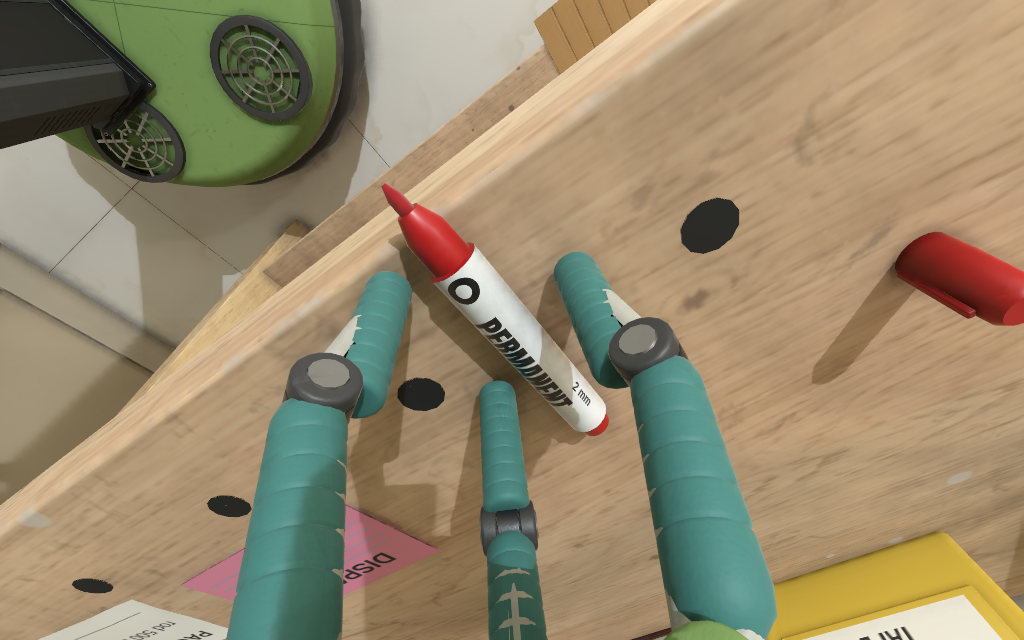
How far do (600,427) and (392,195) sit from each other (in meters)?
0.115

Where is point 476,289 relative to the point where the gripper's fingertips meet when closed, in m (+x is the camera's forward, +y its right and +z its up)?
(-0.012, -0.003, 0.016)

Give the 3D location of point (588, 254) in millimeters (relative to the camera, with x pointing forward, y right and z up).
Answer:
(132, 25, 21)

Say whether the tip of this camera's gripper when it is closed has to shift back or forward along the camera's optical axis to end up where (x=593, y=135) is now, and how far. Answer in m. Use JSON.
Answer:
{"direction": "back", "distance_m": 0.019}

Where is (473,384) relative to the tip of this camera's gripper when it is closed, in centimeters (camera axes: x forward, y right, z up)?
(3.2, -0.8, -1.9)

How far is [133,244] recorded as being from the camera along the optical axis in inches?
39.46

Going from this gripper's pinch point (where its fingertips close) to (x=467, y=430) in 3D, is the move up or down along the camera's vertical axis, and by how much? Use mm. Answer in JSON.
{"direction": "down", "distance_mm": 41}

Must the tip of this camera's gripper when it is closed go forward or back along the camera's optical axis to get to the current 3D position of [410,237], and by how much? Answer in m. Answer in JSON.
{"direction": "back", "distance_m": 0.020}

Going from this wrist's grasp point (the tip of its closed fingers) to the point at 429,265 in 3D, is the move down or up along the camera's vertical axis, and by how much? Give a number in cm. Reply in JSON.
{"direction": "up", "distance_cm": 2.2}

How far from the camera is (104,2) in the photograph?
560 mm

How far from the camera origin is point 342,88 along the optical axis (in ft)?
2.398

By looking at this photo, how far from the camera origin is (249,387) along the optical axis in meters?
0.152

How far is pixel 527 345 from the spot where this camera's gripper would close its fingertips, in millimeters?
12

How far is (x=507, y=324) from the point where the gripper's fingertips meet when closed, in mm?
9

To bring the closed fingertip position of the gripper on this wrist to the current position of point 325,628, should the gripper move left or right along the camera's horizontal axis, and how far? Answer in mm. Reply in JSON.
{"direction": "left", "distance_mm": 17}

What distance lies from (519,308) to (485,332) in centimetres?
1.3

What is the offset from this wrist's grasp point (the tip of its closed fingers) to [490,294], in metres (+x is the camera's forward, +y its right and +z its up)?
(-0.010, 0.001, 0.015)

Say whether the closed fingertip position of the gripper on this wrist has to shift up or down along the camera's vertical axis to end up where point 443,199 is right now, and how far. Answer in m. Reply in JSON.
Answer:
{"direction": "up", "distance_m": 0.043}

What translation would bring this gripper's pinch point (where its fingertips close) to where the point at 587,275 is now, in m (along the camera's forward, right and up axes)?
(-0.017, 0.028, 0.019)
